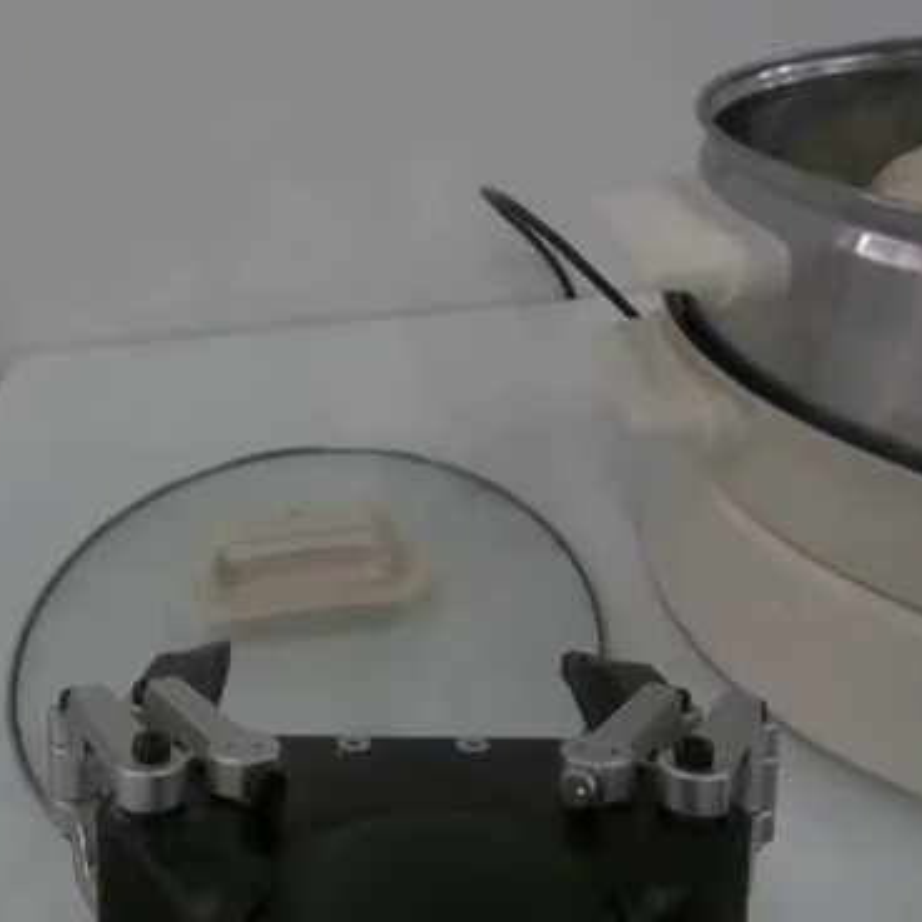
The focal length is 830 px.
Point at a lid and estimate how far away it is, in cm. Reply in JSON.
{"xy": [404, 620], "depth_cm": 39.0}
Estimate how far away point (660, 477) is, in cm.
37.1
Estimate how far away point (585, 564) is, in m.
0.416
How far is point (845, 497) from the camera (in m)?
0.268
